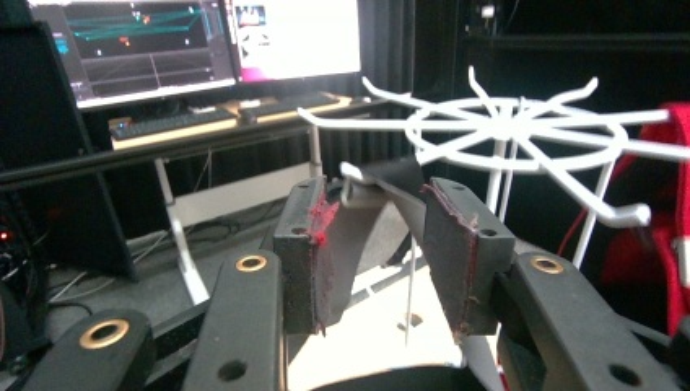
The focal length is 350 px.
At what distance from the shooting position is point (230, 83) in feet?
4.985

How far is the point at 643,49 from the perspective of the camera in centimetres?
94.2

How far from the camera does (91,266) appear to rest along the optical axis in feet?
5.200

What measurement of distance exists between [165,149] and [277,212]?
132.7 centimetres

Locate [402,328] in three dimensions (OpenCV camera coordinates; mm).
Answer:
(94, 216, 578)

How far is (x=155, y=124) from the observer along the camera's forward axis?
51.48 inches

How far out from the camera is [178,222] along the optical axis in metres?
1.578

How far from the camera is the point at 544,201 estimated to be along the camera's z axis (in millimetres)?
1451

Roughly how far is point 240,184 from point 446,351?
1.401 meters

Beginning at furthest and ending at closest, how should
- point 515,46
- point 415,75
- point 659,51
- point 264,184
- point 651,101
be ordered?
1. point 264,184
2. point 415,75
3. point 515,46
4. point 651,101
5. point 659,51

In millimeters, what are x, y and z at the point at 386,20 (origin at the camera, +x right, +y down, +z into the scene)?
(232, -990, 1983)

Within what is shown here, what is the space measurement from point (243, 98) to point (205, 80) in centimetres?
24.9

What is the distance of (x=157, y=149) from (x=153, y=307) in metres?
0.896

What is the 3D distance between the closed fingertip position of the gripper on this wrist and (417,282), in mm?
602

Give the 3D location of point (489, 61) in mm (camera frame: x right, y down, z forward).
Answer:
(593, -557, 1451)

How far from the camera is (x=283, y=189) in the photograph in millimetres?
1889

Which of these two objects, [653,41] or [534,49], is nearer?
[653,41]

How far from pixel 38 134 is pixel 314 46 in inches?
46.05

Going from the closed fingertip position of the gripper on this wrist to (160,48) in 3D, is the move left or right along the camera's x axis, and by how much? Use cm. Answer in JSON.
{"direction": "left", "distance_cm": 71.0}

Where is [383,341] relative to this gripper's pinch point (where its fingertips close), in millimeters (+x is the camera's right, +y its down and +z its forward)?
(50, 221, 441)

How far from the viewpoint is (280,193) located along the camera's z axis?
188.9cm

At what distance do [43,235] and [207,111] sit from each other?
0.980 m

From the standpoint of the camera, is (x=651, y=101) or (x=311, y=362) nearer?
(x=311, y=362)

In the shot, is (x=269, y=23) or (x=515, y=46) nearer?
(x=515, y=46)

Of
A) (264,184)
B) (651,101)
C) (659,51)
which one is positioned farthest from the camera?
(264,184)

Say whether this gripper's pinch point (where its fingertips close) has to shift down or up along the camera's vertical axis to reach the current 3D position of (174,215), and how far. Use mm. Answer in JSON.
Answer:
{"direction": "down", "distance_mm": 80}

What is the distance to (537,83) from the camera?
4.341 ft
